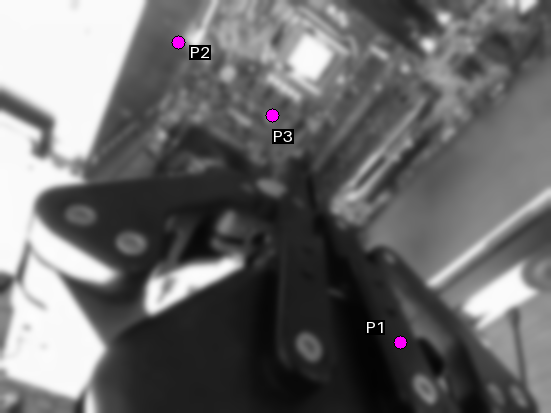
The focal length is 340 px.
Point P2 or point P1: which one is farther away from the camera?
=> point P2
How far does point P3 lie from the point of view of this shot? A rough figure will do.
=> ~33 cm
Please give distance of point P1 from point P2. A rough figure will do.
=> ~27 cm
